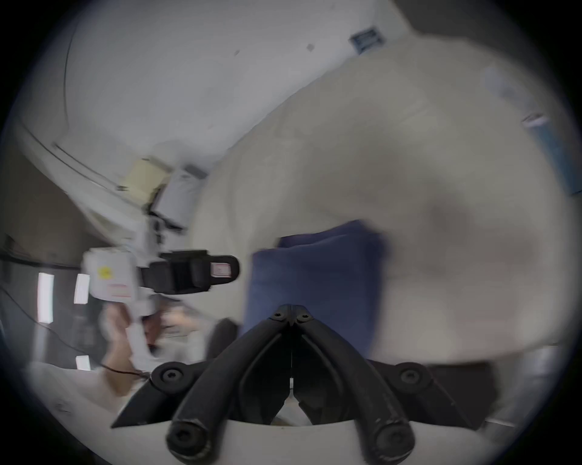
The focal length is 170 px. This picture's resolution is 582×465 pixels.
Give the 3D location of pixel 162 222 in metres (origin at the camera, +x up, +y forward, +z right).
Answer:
(0.090, 1.278, -1.163)

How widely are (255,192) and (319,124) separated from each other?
25.6cm

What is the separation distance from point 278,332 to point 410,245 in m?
0.163

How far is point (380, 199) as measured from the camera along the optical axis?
0.204m

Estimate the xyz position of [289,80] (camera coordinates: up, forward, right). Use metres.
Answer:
(0.947, 0.797, -0.008)

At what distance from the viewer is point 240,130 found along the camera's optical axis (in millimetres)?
1195

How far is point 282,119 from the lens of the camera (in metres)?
0.628

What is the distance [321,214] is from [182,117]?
156.6 centimetres

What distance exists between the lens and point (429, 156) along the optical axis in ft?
0.551

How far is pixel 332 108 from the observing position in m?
0.381

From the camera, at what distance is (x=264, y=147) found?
59.2 cm

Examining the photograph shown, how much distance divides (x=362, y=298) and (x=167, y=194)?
1.731m

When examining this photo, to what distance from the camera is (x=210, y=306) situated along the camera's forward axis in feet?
1.583

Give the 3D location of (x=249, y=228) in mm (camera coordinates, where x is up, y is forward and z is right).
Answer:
(12, 419, -104)

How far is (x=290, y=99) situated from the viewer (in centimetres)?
74.5

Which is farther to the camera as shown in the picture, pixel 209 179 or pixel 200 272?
pixel 209 179

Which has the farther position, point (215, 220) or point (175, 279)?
point (215, 220)

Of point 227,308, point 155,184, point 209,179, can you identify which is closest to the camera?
point 227,308

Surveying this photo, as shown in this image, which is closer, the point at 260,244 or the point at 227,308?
the point at 260,244

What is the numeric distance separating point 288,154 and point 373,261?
365 mm

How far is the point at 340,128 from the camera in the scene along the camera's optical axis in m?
0.321

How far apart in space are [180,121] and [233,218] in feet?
4.405

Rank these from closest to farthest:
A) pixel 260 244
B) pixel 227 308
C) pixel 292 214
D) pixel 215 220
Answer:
pixel 292 214 < pixel 260 244 < pixel 227 308 < pixel 215 220
